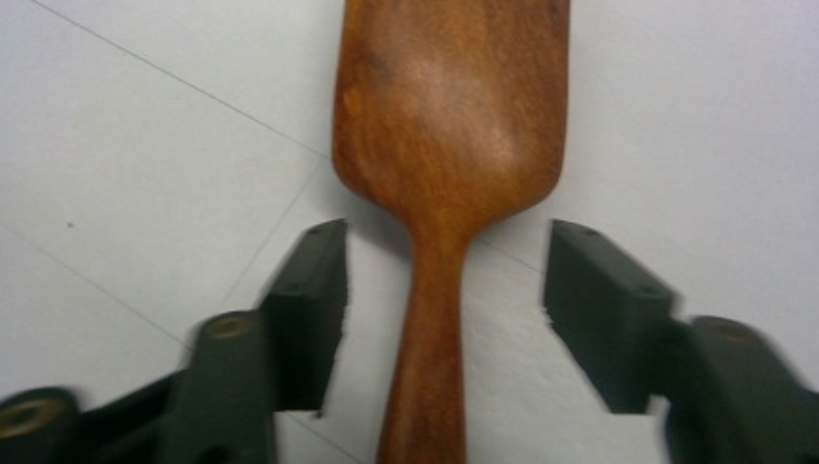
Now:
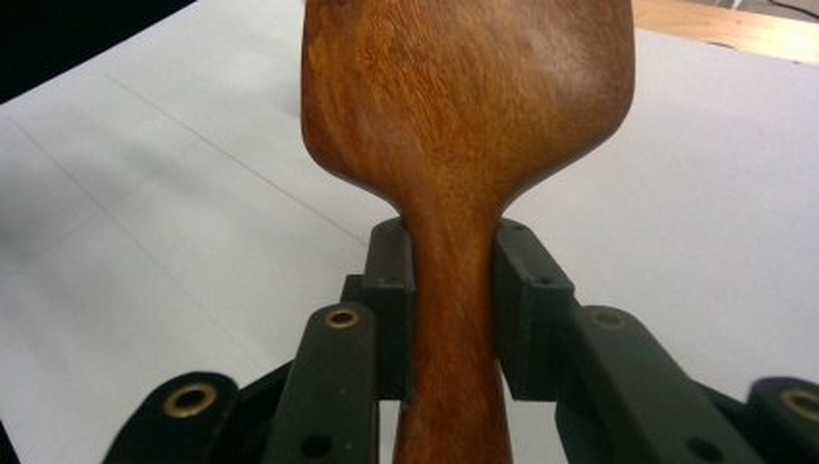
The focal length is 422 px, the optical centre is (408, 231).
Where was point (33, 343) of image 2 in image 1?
out of view
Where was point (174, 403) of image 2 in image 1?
on the gripper
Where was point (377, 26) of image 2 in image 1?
moved
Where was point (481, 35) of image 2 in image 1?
moved
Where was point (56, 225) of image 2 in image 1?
out of view
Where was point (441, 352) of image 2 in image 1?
moved
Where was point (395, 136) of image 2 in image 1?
moved
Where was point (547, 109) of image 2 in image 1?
moved
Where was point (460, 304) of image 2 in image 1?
moved
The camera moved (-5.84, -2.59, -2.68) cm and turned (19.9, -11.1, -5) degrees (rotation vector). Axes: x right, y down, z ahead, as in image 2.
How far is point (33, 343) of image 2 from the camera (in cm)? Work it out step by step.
Same point in image 1: out of view, so can't triangulate
Depth: about 25.4 cm
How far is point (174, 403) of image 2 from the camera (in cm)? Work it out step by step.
Same point in image 1: it moves with the camera, so can't triangulate
Depth: about 5.6 cm
